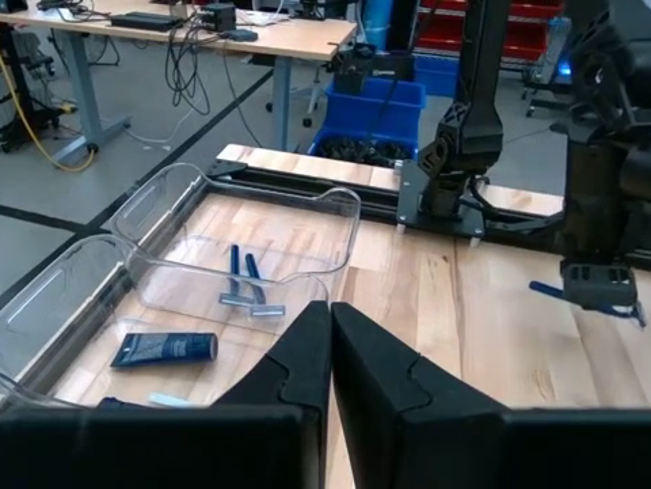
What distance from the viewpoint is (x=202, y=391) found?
41.2 centimetres

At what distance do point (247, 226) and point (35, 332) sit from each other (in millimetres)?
324

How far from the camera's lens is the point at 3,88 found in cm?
229.2

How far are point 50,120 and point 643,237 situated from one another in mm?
3139

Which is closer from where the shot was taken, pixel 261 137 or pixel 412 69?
pixel 261 137

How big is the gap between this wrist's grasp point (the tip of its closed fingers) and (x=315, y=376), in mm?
42

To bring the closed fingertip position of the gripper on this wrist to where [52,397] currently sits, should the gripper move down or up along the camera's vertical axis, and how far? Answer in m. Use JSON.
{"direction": "down", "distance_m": 0.122}

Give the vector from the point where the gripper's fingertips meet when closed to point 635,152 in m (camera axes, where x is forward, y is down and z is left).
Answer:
(0.266, -0.095, -0.250)

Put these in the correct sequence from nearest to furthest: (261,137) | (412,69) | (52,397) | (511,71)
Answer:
(52,397), (261,137), (412,69), (511,71)

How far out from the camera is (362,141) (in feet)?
8.344

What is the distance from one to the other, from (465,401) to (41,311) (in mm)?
418

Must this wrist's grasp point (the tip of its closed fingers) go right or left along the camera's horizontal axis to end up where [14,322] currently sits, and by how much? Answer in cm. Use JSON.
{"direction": "left", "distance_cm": 26.0}

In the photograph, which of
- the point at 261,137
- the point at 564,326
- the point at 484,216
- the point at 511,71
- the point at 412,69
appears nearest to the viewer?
the point at 564,326

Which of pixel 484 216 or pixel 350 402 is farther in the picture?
pixel 484 216

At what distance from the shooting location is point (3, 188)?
2130 mm

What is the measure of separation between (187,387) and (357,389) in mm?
378

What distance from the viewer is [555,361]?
0.492m

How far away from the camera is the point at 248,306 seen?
48.9 centimetres

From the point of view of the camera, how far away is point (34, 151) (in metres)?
2.449

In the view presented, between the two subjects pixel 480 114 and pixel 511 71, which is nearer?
pixel 480 114

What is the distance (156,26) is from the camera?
1865 millimetres

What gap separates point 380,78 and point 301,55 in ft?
3.183

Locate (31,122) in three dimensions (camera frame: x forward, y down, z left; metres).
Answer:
(2.511, -0.737, 1.778)

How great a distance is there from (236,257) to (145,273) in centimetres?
11.8

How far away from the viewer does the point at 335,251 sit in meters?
0.611

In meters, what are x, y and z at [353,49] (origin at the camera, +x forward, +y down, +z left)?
(2.448, -1.077, -0.149)

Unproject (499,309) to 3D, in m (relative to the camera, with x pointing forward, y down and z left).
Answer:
(0.552, 0.079, -0.211)
